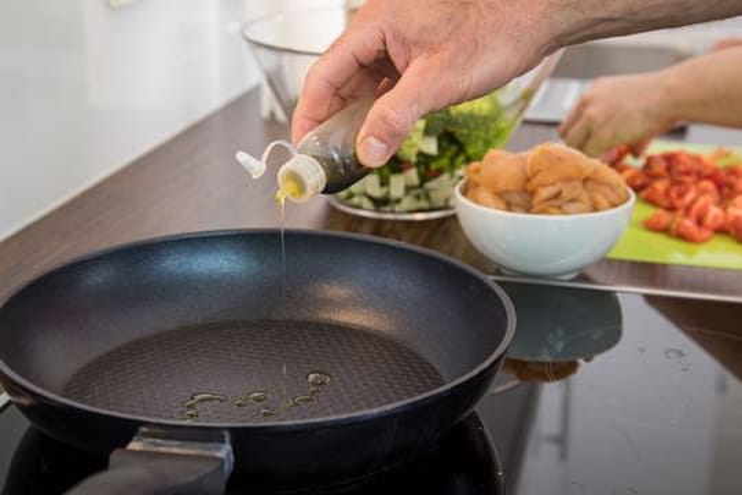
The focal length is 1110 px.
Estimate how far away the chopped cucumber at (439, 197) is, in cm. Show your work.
Edge pixels: (429, 195), (453, 195)
Physical span ≈ 3.0 cm
Apparent span = 453 − 429 = 24 px
Depth = focal length × physical span ÷ apparent span = 1110 × 3.0 ÷ 24 = 138.8 cm
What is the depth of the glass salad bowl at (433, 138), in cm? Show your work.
Edge pixels: (241, 32), (540, 90)
Physical span ≈ 37.3 cm
Apparent span = √((540 − 241)² + (90 − 32)²) = 305 px
Depth = focal length × physical span ÷ apparent span = 1110 × 37.3 ÷ 305 = 135.7 cm
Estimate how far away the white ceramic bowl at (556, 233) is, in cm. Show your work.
Edge pixels: (454, 207), (630, 219)
Physical span ≈ 18.7 cm
Apparent span = √((630 − 454)² + (219 − 207)²) = 176 px
Depth = focal length × physical span ÷ apparent span = 1110 × 18.7 ÷ 176 = 117.9 cm
